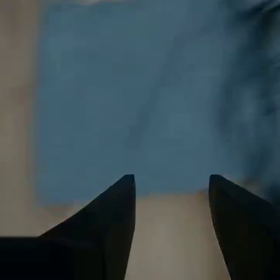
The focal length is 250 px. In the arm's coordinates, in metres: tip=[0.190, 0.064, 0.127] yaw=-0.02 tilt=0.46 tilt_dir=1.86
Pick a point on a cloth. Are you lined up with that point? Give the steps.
Cloth: pixel (149, 101)
Where the gripper would land: (182, 171)
Error right in the image ≈ -0.032 m
Error up in the image ≈ 0.069 m
Image right, in the arm's axes = (cos(yaw), sin(yaw)) = (cos(-0.02), sin(-0.02)) = (1.000, -0.020)
Image up, in the arm's axes = (-sin(yaw), cos(yaw)) = (0.020, 1.000)
Move = error right × image right + error up × image up = -0.032 × (1.000, -0.020) + 0.069 × (0.020, 1.000) = (-0.031, 0.070) m
Target = tip + move = (0.190, 0.064) + (-0.031, 0.070) = (0.159, 0.134) m
Length of the move = √((-0.031)² + 0.070²) = 0.077 m
Lined up (within 0.02 m)? 0.077 ≥ 0.02, so no
